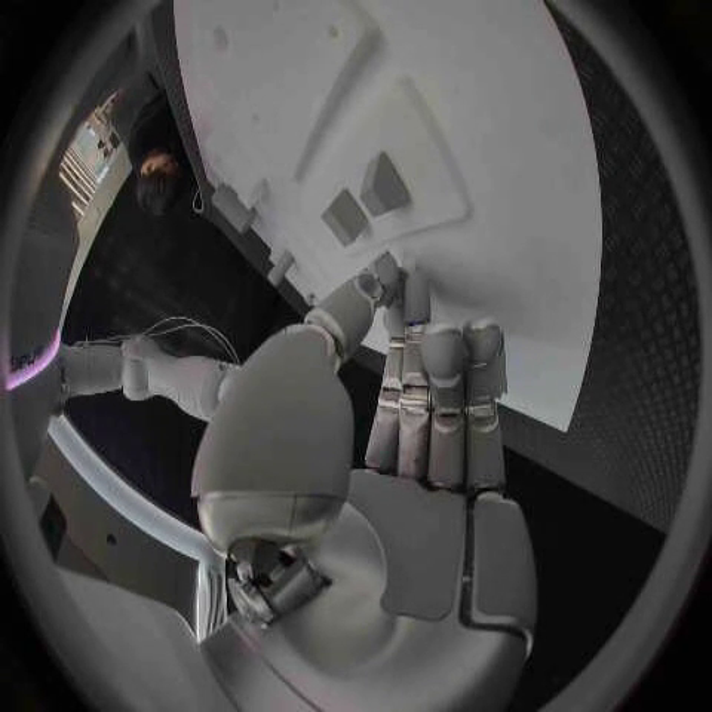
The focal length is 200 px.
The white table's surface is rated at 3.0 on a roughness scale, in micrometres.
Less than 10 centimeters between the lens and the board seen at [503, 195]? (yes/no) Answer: yes
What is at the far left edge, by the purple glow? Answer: It is part of a robot's body, with an arm joined to it.
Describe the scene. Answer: A grey robotic hand with jointed fingers reaches over a white table, seen through a round fisheye view. Small block-like pieces and a pale flat board are on the table. A robot arm with a purple light strip and a person are off to the left.
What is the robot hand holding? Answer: A small grey object, between its fingertips
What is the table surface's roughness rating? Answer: 3.0 micrometres
